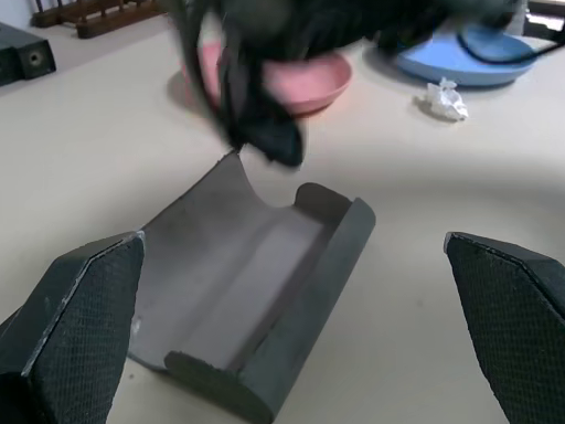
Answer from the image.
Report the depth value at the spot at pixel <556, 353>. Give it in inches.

2.6 inches

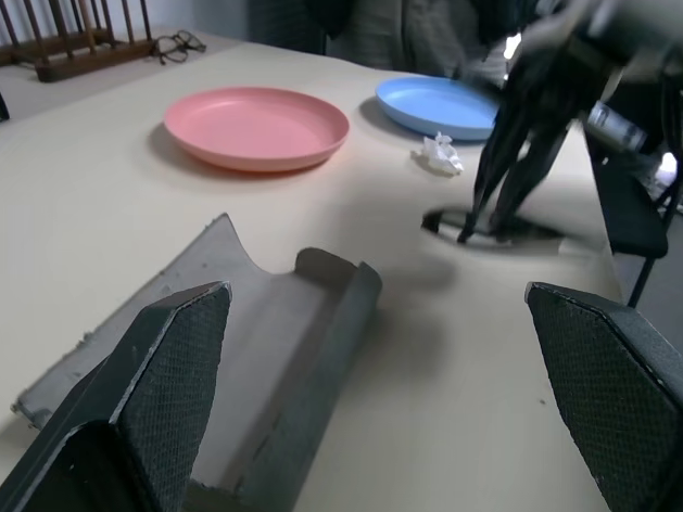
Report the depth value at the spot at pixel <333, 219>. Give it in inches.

14.1 inches

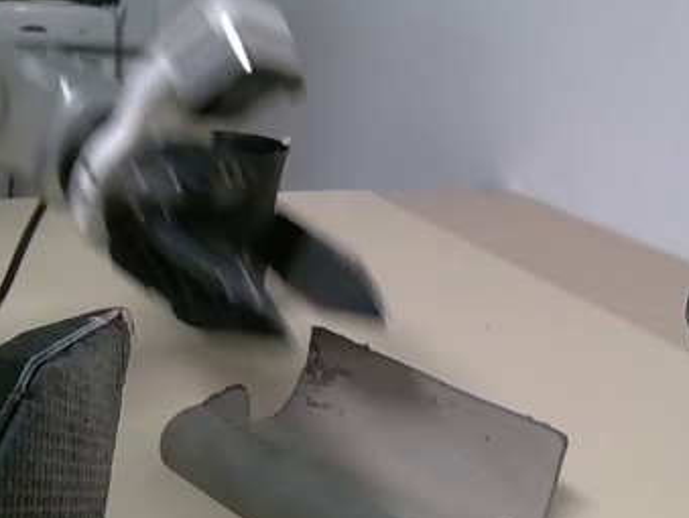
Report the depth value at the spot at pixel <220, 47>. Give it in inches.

12.1 inches

